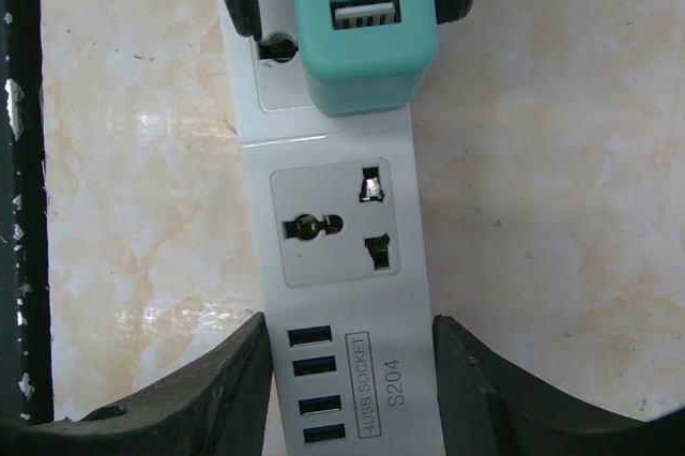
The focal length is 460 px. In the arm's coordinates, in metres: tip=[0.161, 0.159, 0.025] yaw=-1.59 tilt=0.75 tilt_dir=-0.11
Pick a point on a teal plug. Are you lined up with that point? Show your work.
Teal plug: pixel (366, 38)
Spot straight below the gripper: (359, 323)
Gap right in the image ≈ -0.002 m
Gap up in the image ≈ 0.068 m
Image right, in the arm's axes = (cos(yaw), sin(yaw)) = (cos(-1.59), sin(-1.59)) = (-0.019, -1.000)
Image up, in the arm's axes = (-sin(yaw), cos(yaw)) = (1.000, -0.019)
Move = gap right · image right + gap up · image up = -0.002 · (-0.019, -1.000) + 0.068 · (1.000, -0.019) = (0.068, 0.001) m
Goal = tip + move = (0.161, 0.159) + (0.068, 0.001) = (0.229, 0.160) m
Length of the move = √(0.068² + 0.001²) = 0.068 m
Lined up (within 0.02 m)? 0.068 ≥ 0.02, so no
